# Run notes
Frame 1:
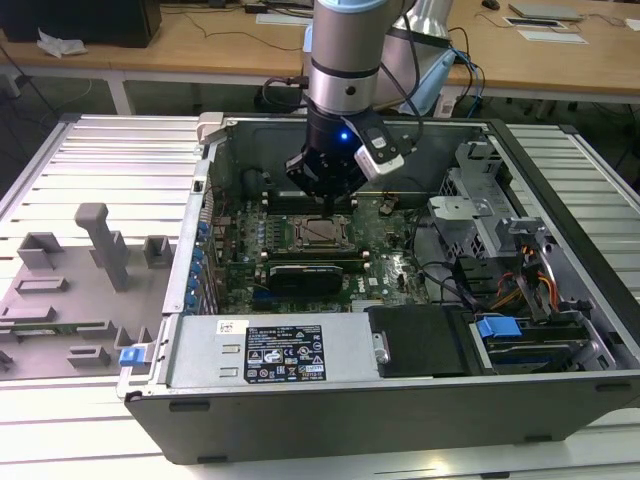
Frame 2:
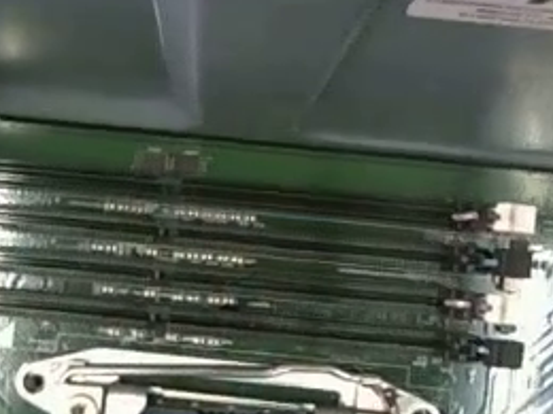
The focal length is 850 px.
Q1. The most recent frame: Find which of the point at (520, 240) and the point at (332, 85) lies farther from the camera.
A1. point at (520, 240)

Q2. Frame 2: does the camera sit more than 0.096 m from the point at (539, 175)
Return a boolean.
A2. True

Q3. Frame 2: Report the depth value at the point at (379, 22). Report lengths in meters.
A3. 0.111

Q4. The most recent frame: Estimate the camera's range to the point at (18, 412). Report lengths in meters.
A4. 0.196

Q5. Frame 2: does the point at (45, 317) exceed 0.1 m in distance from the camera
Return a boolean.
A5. True

